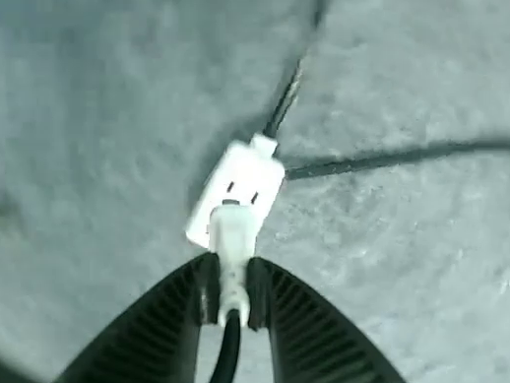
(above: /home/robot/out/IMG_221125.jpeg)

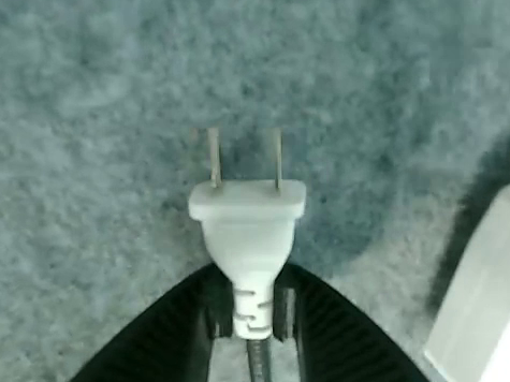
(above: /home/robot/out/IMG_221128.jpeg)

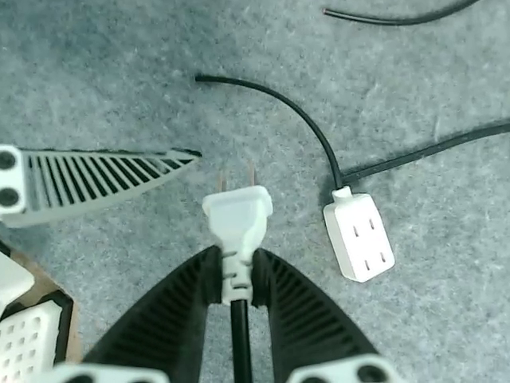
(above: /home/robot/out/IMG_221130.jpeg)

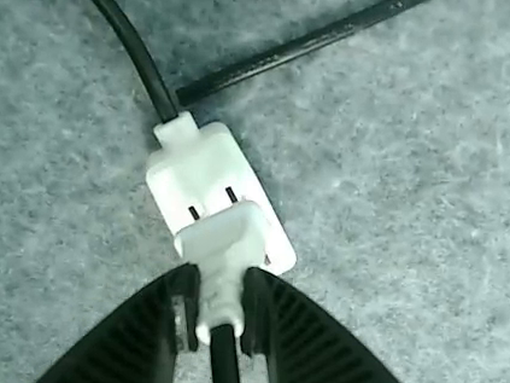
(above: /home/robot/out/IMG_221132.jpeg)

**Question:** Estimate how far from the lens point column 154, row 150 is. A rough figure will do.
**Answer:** 17 cm

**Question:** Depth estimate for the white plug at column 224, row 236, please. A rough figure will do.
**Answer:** 14 cm

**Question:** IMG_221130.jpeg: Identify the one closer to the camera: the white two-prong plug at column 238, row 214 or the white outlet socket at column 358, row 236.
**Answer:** the white two-prong plug

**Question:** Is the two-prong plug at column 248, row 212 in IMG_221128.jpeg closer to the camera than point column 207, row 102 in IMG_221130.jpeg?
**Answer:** yes

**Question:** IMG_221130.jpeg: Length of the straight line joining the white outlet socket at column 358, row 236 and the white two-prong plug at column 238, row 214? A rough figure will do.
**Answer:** 10 cm

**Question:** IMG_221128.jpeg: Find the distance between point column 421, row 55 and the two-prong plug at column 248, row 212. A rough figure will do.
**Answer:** 5 cm

